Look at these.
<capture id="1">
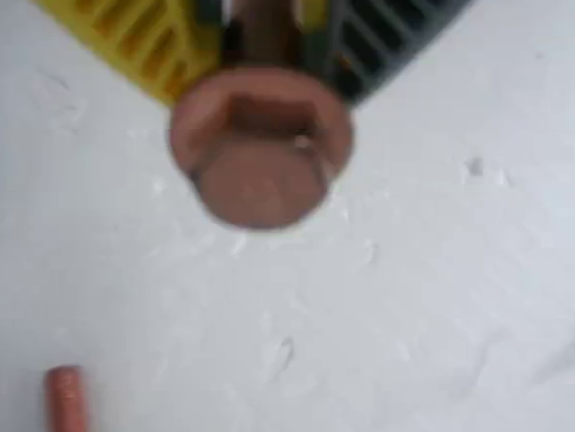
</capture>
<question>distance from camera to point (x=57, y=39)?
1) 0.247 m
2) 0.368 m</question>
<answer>1) 0.247 m</answer>
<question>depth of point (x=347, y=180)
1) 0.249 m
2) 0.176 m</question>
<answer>1) 0.249 m</answer>
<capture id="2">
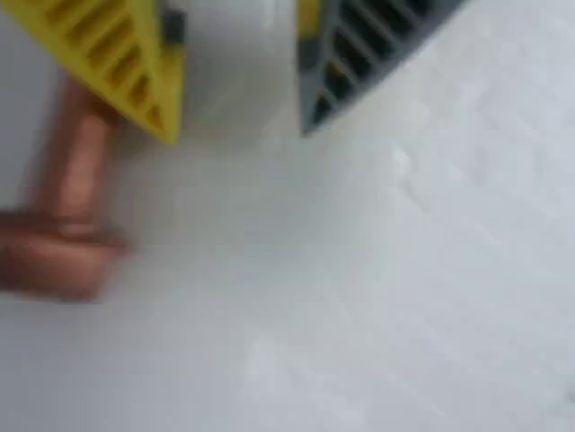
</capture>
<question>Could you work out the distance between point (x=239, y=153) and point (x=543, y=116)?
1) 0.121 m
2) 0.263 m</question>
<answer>1) 0.121 m</answer>
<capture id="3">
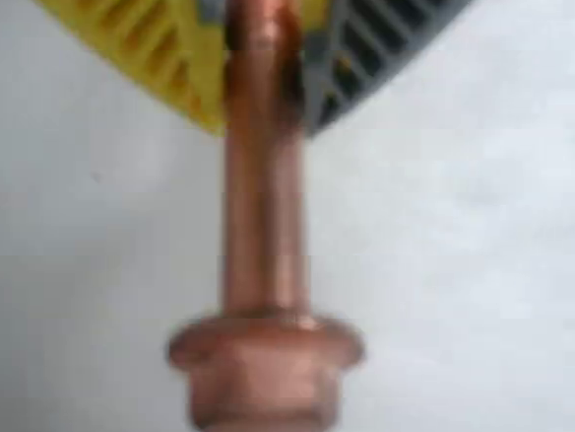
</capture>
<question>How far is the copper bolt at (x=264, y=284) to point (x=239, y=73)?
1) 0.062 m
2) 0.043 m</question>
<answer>2) 0.043 m</answer>
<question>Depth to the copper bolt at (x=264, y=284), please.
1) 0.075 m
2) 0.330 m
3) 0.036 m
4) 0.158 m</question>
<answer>1) 0.075 m</answer>
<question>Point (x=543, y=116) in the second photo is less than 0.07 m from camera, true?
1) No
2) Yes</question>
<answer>1) No</answer>
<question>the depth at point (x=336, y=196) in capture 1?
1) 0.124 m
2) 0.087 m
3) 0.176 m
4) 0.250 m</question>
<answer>4) 0.250 m</answer>
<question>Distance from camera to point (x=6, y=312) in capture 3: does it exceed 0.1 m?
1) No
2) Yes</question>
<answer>2) Yes</answer>
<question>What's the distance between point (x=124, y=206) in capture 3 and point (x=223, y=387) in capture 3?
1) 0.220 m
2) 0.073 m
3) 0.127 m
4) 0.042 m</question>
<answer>3) 0.127 m</answer>
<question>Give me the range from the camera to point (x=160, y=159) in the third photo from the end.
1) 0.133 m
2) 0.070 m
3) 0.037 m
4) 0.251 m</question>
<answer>4) 0.251 m</answer>
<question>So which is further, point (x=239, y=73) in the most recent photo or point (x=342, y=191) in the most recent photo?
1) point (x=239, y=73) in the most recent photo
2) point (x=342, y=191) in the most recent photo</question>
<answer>2) point (x=342, y=191) in the most recent photo</answer>
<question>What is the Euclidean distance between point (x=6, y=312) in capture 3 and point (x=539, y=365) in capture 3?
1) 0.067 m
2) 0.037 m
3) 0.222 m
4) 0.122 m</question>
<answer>3) 0.222 m</answer>
